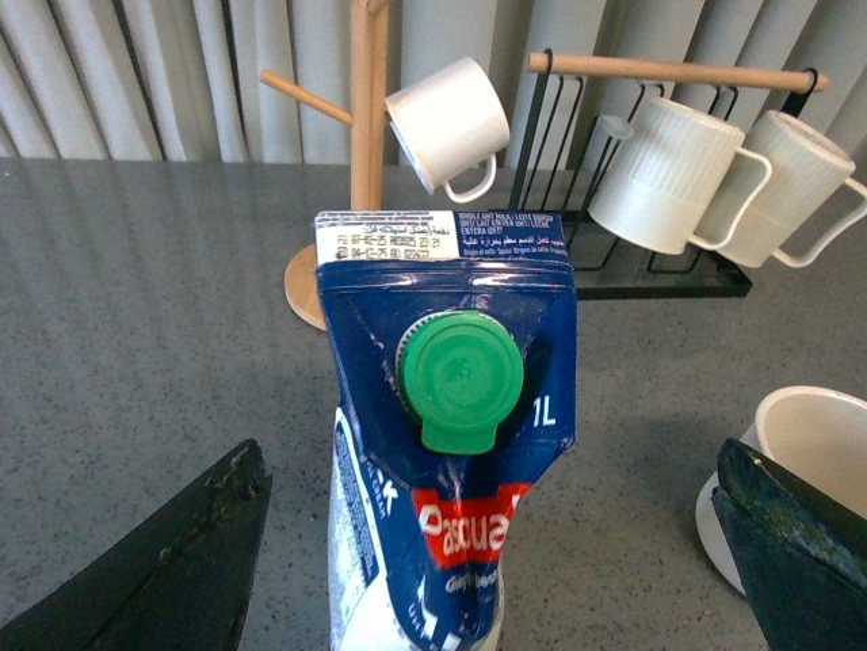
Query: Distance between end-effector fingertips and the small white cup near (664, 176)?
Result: It's 35.5 centimetres.
